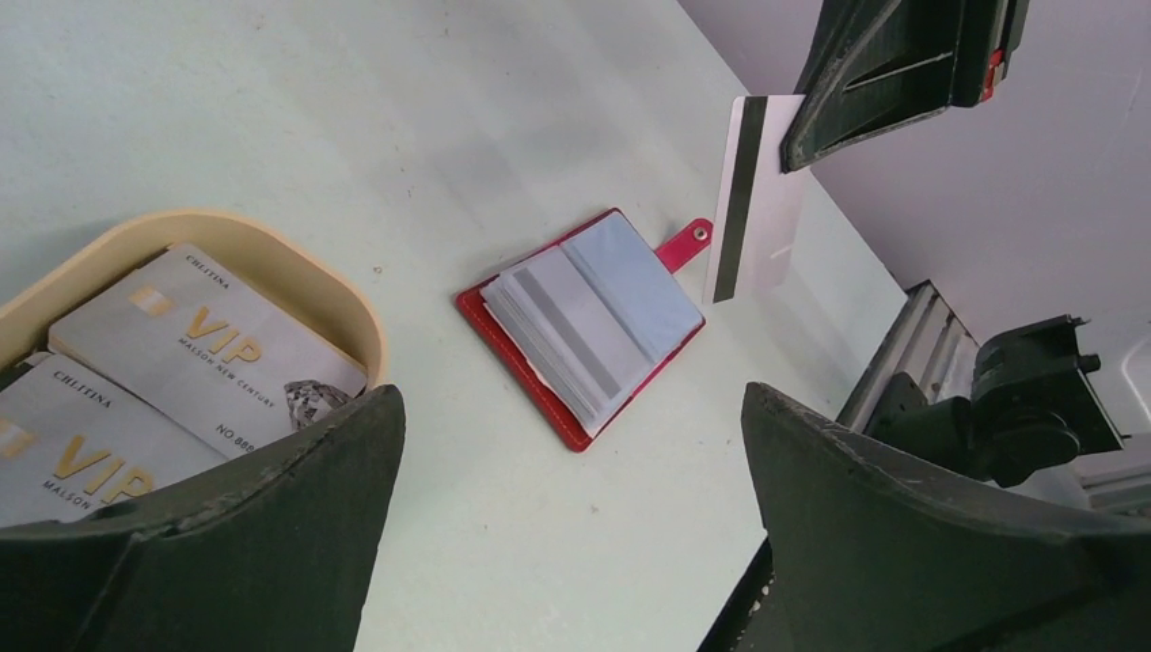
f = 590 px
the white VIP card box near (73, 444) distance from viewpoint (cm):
17
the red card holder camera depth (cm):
42
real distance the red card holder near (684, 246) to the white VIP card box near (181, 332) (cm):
31
